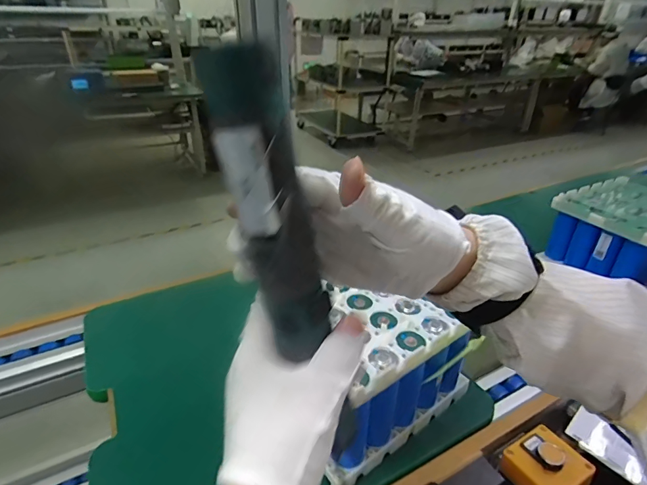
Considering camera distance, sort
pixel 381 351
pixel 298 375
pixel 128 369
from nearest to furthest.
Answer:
1. pixel 298 375
2. pixel 381 351
3. pixel 128 369

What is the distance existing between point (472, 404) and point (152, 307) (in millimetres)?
561

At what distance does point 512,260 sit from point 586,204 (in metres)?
0.62

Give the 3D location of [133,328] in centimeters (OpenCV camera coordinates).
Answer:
(-32.6, 14.8, 66.8)

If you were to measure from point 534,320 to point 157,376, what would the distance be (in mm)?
529

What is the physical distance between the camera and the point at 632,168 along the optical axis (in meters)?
1.40

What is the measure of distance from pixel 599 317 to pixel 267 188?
23.5cm

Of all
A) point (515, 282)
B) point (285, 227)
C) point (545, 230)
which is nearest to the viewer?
point (285, 227)

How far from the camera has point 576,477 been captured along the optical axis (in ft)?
1.48

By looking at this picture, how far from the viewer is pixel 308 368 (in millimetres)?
216

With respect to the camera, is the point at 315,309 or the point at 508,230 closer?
the point at 315,309

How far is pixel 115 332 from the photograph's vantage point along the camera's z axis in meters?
0.66

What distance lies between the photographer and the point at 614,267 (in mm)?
713

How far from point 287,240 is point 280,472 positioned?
11.5cm

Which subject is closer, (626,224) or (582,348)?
(582,348)

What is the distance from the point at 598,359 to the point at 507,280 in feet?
0.33

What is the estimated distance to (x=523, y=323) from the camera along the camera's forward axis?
27.5 cm

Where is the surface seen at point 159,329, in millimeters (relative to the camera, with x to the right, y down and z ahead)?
(-281, 149, 669)

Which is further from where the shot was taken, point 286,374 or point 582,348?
point 582,348

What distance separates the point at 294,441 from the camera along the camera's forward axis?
0.20 meters

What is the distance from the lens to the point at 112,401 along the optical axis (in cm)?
53.8

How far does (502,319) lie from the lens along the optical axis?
0.918 feet

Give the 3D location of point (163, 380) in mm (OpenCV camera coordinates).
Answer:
(-240, 207, 585)
